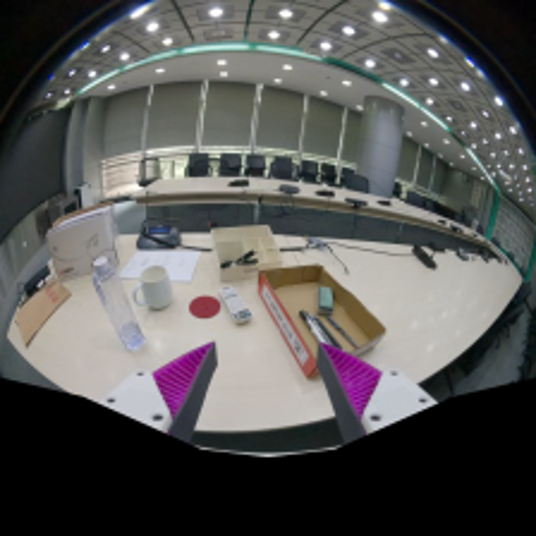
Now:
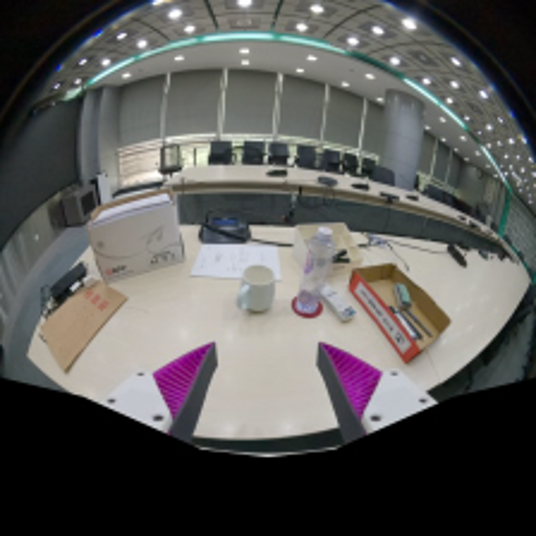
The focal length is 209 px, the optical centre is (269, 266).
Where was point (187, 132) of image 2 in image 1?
[167, 145]
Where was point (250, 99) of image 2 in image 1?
[228, 111]
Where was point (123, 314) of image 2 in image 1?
[66, 306]
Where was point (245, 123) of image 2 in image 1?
[223, 135]
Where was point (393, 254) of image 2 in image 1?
[333, 257]
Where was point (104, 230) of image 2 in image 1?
[57, 237]
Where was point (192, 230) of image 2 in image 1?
[132, 238]
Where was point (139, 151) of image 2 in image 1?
[122, 163]
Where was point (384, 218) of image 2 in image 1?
[352, 226]
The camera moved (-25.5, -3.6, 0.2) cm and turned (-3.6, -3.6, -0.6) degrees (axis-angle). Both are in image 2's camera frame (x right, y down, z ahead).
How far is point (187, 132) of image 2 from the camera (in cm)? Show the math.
Match in image 1: (167, 145)
Lens distortion: too large to triangulate
Estimated depth ~ 396.7 cm
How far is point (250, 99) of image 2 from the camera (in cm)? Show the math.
Match in image 1: (228, 111)
Lens distortion: too large to triangulate
Estimated depth ~ 387.1 cm
